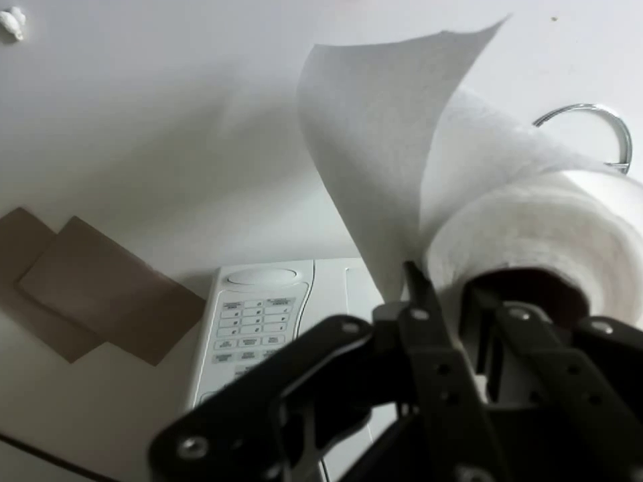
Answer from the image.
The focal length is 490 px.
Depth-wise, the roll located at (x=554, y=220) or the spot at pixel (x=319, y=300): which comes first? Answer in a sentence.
The roll located at (x=554, y=220) is nearer the lens.
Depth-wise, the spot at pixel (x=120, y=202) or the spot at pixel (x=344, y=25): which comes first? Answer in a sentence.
The spot at pixel (x=344, y=25) is nearer the lens.
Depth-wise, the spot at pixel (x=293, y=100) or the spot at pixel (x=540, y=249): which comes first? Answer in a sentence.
The spot at pixel (x=540, y=249) is nearer the lens.
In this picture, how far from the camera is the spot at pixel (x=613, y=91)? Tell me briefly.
45 centimetres or so.
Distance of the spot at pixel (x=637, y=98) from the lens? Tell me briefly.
Depth: 46 centimetres.
